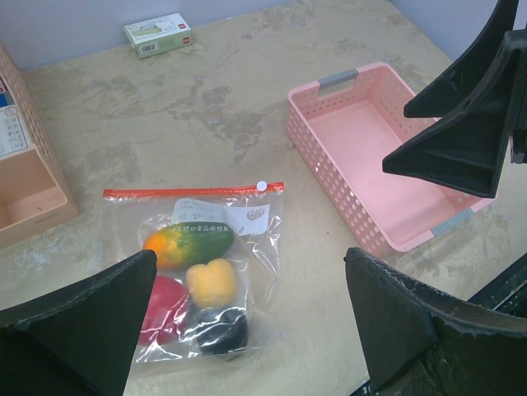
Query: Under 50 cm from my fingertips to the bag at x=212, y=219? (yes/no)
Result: Yes.
